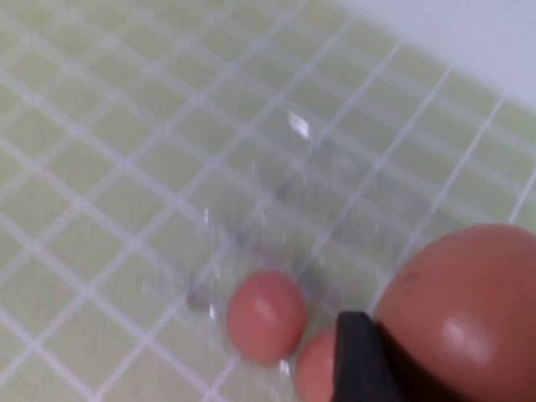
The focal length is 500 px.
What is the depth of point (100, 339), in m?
0.293
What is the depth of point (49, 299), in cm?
30.3
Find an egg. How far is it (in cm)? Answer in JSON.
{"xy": [266, 310], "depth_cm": 25.4}
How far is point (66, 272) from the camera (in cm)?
31.3
